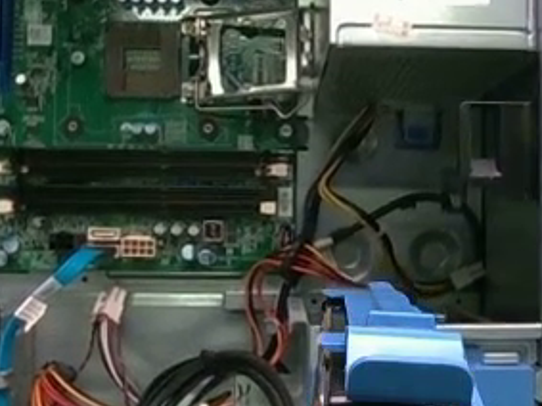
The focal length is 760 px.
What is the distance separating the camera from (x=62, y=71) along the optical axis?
434 millimetres

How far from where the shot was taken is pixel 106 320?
418 millimetres

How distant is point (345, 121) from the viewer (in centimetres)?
43.9

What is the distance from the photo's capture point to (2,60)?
429 mm

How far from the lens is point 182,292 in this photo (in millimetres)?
436

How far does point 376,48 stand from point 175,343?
0.224m

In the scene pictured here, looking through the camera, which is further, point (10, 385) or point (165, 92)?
point (165, 92)

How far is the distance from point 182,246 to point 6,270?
10.0cm

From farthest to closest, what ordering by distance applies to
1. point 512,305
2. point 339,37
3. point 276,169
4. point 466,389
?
point 276,169
point 512,305
point 339,37
point 466,389

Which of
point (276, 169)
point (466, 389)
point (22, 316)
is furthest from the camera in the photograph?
point (276, 169)

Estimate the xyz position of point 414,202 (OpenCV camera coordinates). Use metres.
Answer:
(0.083, -0.001, 0.436)

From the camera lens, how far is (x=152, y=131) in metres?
0.427

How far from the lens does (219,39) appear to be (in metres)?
0.427

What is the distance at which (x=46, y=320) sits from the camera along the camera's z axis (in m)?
0.437

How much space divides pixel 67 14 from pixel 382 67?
20.2 cm

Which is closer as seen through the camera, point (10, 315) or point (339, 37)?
point (339, 37)

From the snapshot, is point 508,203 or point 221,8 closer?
point 508,203

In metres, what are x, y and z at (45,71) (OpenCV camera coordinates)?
(-0.126, -0.073, 0.434)

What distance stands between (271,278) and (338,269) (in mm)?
54

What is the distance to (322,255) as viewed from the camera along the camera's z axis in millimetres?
392

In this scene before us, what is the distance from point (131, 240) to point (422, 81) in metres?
0.178

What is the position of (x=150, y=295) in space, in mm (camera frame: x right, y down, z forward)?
(-68, 53, 436)

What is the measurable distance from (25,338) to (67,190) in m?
0.082
